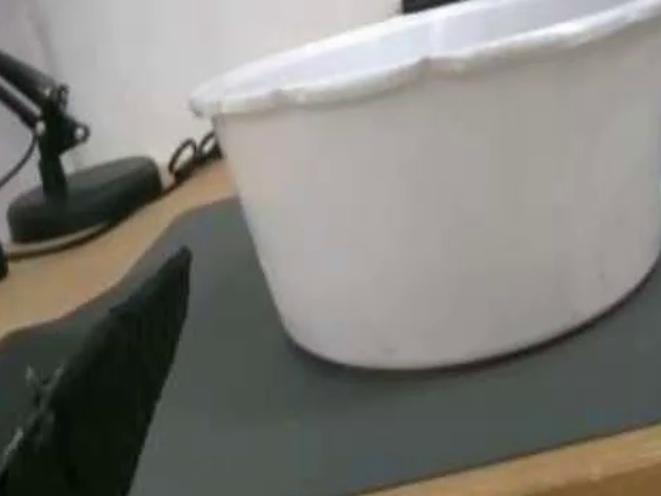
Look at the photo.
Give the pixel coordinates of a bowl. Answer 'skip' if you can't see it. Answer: [461, 184]
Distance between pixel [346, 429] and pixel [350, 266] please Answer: ~4.7 cm.
